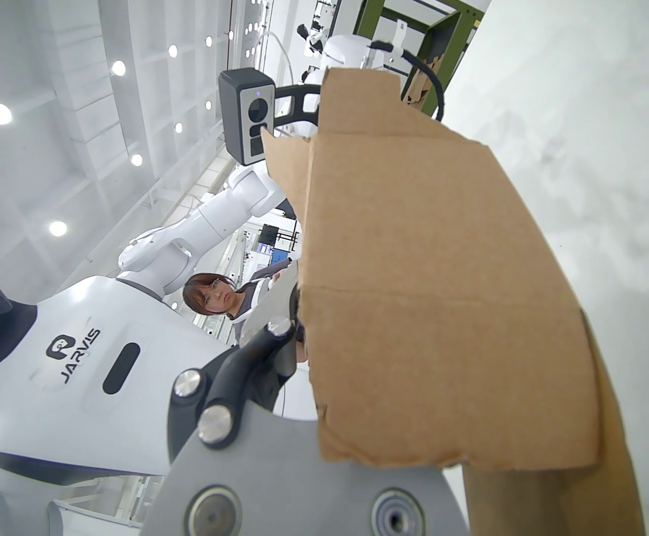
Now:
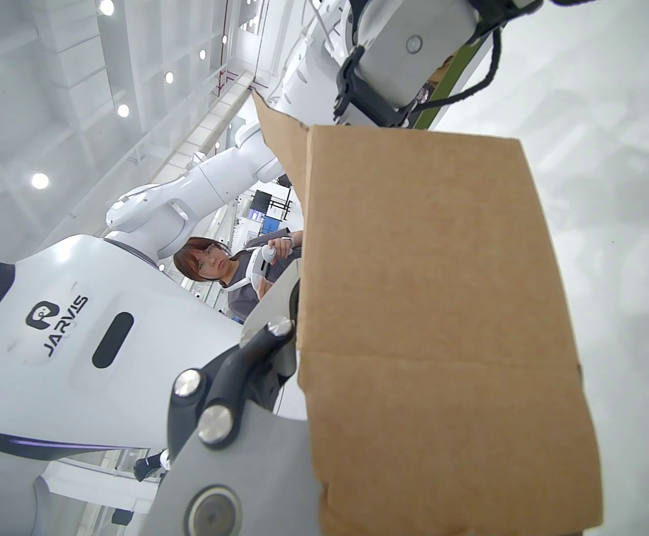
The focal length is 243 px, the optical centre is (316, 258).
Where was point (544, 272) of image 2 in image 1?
moved
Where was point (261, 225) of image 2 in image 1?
[270, 257]
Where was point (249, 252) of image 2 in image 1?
[254, 283]
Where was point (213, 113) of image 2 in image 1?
[220, 156]
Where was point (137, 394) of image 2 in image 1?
[142, 418]
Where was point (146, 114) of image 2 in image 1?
[158, 162]
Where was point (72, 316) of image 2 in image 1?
[86, 347]
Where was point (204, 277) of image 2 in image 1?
[211, 311]
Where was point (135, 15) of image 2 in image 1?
[145, 74]
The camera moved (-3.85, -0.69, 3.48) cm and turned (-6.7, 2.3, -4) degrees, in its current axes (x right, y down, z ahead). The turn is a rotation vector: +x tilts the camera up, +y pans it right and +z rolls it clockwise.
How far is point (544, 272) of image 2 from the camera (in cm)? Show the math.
Match in image 1: it moved, so can't triangulate
Depth ≈ 6.2 cm
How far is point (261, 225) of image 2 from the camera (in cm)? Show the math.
Match in image 1: (270, 257)
Lens distortion: small
With the camera's turn undone = (270, 257) rotated by (6.7, -2.3, 4) degrees = (261, 225)
Parallax in x = 261 - 261 = 0 px, too small to triangulate
Depth ≈ 575.0 cm
